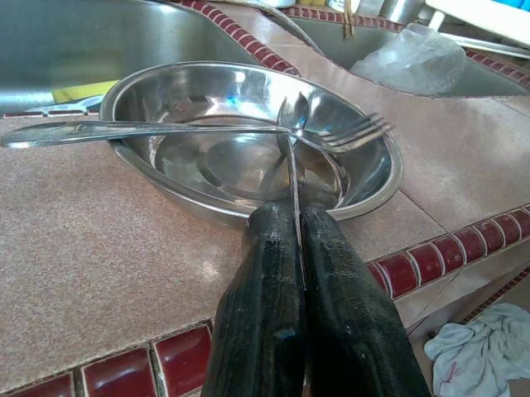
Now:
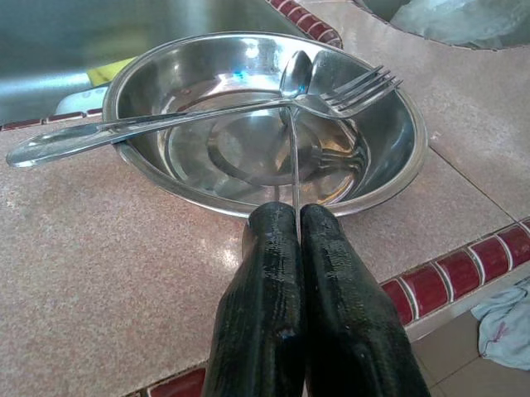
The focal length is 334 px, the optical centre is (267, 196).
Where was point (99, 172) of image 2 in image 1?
[55, 166]
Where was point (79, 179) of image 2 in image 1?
[32, 171]
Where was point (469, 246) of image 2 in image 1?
[407, 250]
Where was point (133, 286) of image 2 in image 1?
[79, 271]
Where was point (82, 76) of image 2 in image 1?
[46, 95]
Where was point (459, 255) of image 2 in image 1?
[398, 258]
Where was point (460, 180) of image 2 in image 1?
[400, 197]
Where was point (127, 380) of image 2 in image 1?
[62, 360]
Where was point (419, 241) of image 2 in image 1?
[363, 244]
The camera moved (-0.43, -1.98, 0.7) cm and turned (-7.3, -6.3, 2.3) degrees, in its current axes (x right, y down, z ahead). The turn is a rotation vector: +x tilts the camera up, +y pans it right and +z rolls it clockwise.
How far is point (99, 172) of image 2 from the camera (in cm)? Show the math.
In image 1: (55, 166)
Lens distortion: small
Corrected for the turn = (55, 166) rotated by (7.3, 6.3, -2.3) degrees = (98, 133)
Disparity in y = 133 - 172 = -39 px
Pixels from centre = 133 - 196 = -63 px
Depth = (focal length * move down - pixels from centre * move ahead) / disparity = (334 * (-1.98) - (-63) * 0.7) / (-39) = (-661.32 - (-44.1)) / (-39) = -617.22 / (-39) = 15.8 cm
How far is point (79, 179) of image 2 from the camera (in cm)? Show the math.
In image 1: (32, 171)
Lens distortion: small
Corrected for the turn = (32, 171) rotated by (7.3, 6.3, -2.3) degrees = (79, 139)
Disparity in y = 139 - 179 = -40 px
Pixels from centre = 139 - 196 = -57 px
Depth = (focal length * move down - pixels from centre * move ahead) / disparity = (334 * (-1.98) - (-57) * 0.7) / (-40) = (-661.32 - (-39.9)) / (-40) = -621.42 / (-40) = 15.5 cm
